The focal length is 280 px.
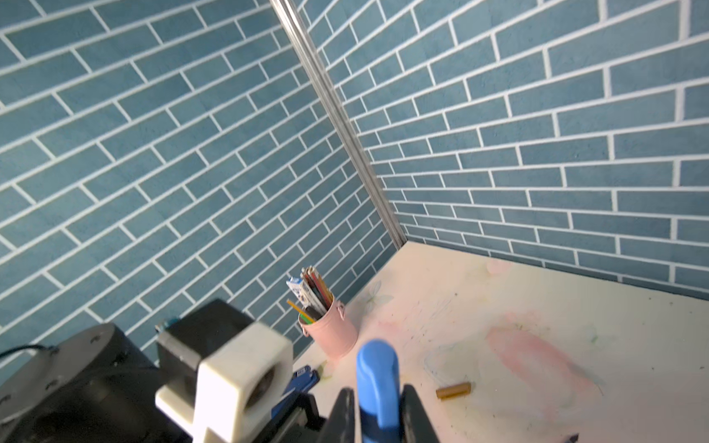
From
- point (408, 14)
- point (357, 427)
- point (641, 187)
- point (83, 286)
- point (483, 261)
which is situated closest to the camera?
point (357, 427)

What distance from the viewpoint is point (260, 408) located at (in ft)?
0.374

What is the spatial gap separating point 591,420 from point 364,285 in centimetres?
60.3

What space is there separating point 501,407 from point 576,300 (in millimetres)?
226

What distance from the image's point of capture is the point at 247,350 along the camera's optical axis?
0.111 metres

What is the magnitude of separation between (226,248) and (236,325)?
23.05 inches

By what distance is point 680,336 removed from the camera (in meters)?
0.360

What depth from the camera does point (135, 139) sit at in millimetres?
560

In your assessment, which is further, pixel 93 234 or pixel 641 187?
pixel 93 234

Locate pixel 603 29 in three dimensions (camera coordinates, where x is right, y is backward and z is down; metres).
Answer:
(0.286, -0.319, -0.204)

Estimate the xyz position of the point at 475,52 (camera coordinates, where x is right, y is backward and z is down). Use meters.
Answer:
(0.187, -0.436, -0.239)

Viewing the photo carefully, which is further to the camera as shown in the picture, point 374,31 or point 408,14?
point 374,31

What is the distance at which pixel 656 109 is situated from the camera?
1.046ft

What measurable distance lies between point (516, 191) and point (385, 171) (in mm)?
348

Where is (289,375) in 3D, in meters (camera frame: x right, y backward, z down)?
(-0.029, -0.127, 0.066)

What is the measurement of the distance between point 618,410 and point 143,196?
0.827 metres

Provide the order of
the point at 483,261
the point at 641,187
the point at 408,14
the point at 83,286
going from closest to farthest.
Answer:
the point at 641,187
the point at 408,14
the point at 83,286
the point at 483,261

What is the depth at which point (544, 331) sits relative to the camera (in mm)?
457

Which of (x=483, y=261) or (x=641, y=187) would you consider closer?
(x=641, y=187)

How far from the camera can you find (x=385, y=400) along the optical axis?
78 millimetres

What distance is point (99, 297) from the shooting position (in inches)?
21.33

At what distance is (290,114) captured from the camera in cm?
71.5

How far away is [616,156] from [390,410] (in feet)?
1.553
